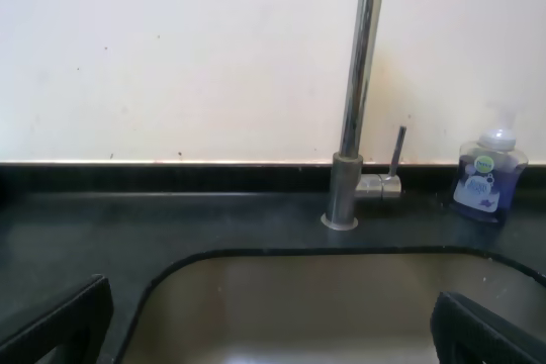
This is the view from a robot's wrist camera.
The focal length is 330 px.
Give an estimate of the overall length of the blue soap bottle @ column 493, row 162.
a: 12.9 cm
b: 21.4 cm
a
